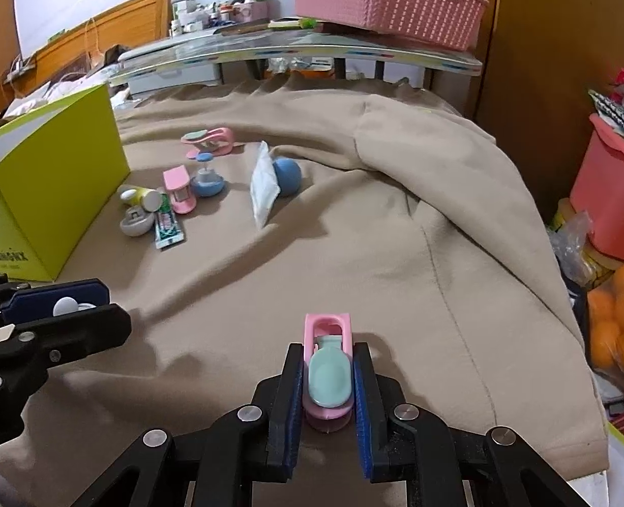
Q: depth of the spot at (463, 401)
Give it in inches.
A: 4.3 inches.
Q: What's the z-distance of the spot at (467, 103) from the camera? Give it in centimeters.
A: 49.1 centimeters.
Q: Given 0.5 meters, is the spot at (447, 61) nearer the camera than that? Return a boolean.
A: True
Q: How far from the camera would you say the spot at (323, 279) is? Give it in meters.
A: 0.162 meters.
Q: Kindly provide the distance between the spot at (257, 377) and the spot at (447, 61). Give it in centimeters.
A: 37.1 centimeters.
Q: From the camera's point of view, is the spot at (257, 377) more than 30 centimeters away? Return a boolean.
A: False
